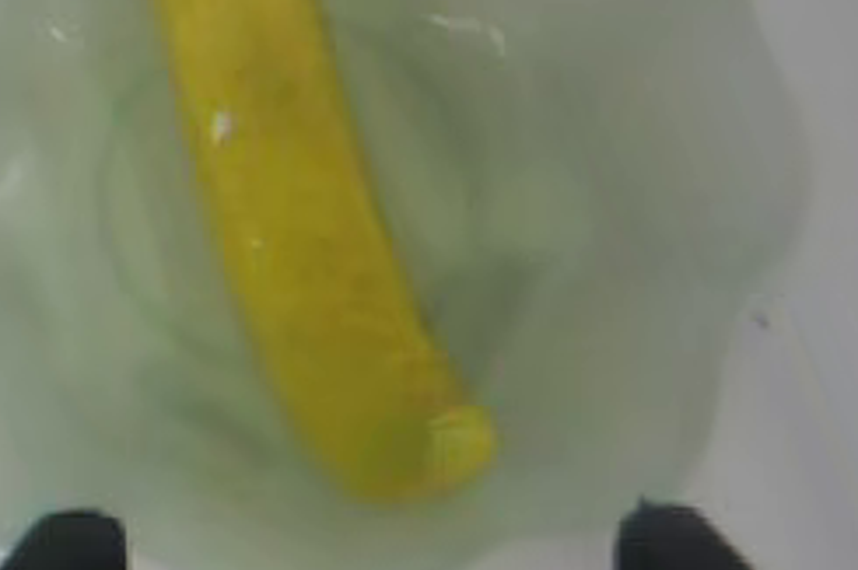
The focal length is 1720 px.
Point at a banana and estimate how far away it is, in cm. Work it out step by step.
Pixel: (274, 148)
Edges: (187, 146), (340, 87)
Apparent size = √((340 − 187)² + (146 − 87)²) = 164 px
Real size ≈ 3.7 cm
Depth = focal length × real size / apparent size = 1720 × 3.7 / 164 = 38.8 cm
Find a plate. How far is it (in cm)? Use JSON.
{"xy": [618, 29], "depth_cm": 41.0}
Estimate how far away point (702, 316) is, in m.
0.377
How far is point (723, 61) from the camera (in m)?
0.389
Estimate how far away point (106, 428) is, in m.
0.384
